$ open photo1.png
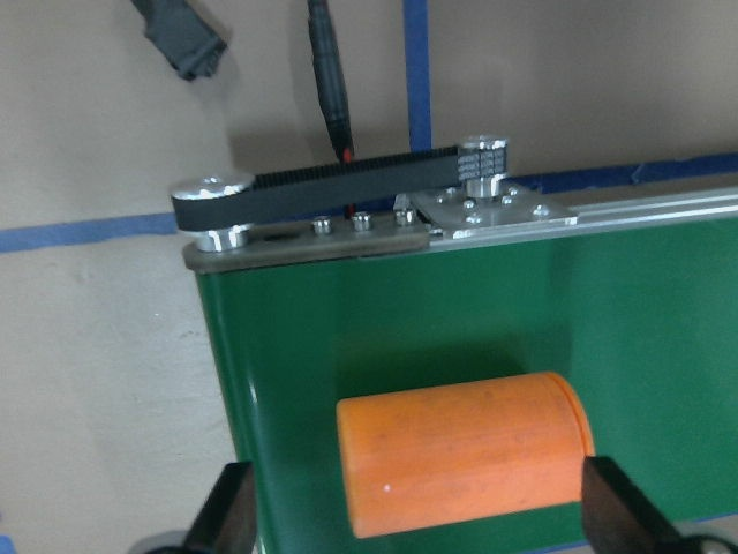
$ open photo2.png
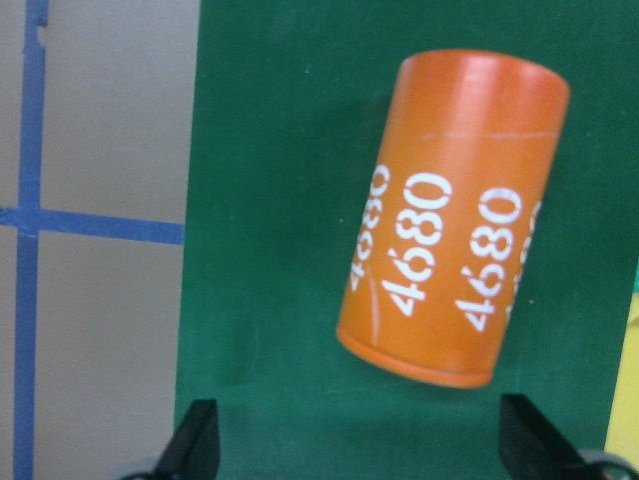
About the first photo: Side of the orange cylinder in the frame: right.
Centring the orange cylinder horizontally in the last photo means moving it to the left.
